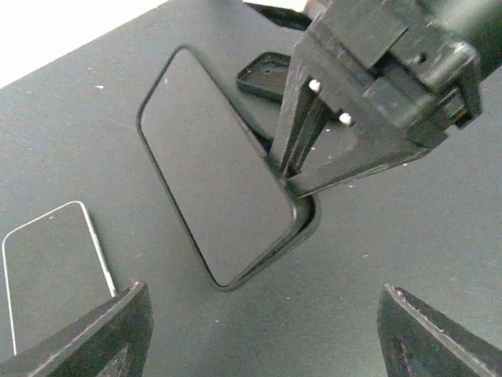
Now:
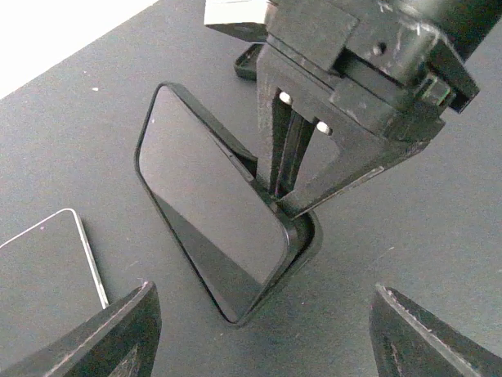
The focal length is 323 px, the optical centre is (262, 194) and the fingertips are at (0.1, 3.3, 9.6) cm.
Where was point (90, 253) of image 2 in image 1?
[98, 244]
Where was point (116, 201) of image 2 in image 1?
[122, 196]
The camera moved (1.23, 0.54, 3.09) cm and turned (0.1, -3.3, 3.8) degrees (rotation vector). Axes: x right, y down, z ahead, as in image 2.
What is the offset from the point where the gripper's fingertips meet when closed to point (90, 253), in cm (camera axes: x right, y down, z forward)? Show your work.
In image 1: (98, 244)
Lens distortion: small
Without the rotation = (98, 244) rotated by (-0.1, 3.3, -3.8) degrees = (124, 253)
Parallax in x = 124 - 90 = 34 px
Pixels from centre = 124 - 262 = -138 px
Depth = (focal length * move right - pixels from centre * move ahead) / parallax = (323 * 1.23 - (-138) * 3.09) / 34 = (397.29 - (-426.42)) / 34 = 823.71 / 34 = 24.2 cm
Right of the camera ≈ -13.1 cm
Down from the camera ≈ 4.5 cm
Offset = (right, down, depth) - fingertips = (-13.1, 4.5, 24.2) - (0.1, 3.3, 9.6) = (-13.2, 1.2, 14.6) cm
Between the fingers? no
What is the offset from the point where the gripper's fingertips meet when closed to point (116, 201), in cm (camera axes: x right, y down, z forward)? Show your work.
In image 1: (122, 196)
Lens distortion: small
Without the rotation = (122, 196) rotated by (-0.1, 3.3, -3.8) degrees = (144, 205)
Parallax in x = 144 - 116 = 28 px
Pixels from centre = 144 - 262 = -118 px
Depth = (focal length * move right - pixels from centre * move ahead) / parallax = (323 * 1.23 - (-118) * 3.09) / 28 = (397.29 - (-364.62)) / 28 = 761.91 / 28 = 27.2 cm
Right of the camera = (x - centre x) * depth / focal length = (116 - 262) * 27.2 / 323 = -12.3 cm
Down from the camera = (y - centre y) * depth / focal length = (201 - 194) * 27.2 / 323 = 0.6 cm
Offset = (right, down, depth) - fingertips = (-12.3, 0.6, 27.2) - (0.1, 3.3, 9.6) = (-12.4, -2.7, 17.6) cm
Between the fingers? no
